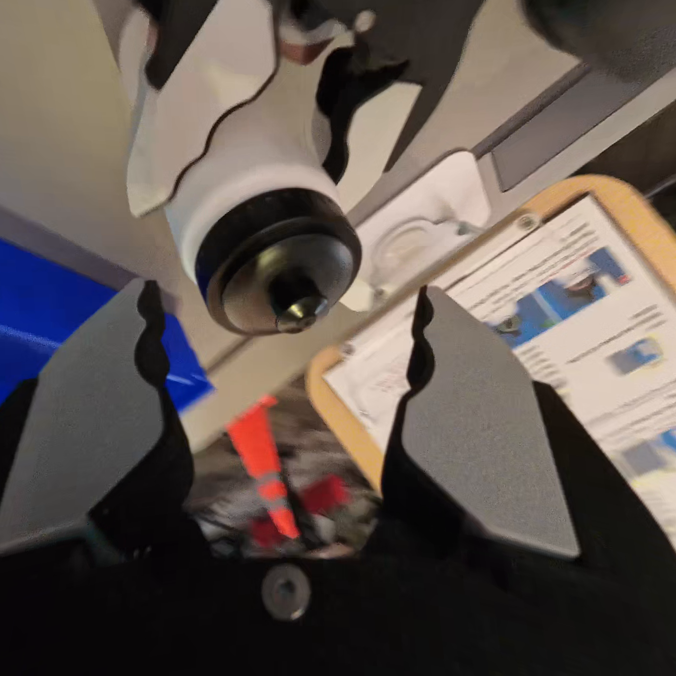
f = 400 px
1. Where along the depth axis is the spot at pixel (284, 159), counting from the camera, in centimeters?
~14.2 centimeters
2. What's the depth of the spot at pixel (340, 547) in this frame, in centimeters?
~309.2 centimeters
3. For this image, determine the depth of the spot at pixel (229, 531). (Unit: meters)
~4.507 meters
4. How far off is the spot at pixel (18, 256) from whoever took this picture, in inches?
~11.2 inches
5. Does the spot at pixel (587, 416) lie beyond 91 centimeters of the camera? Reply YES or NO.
NO
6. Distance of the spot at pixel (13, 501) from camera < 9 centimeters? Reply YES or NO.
YES
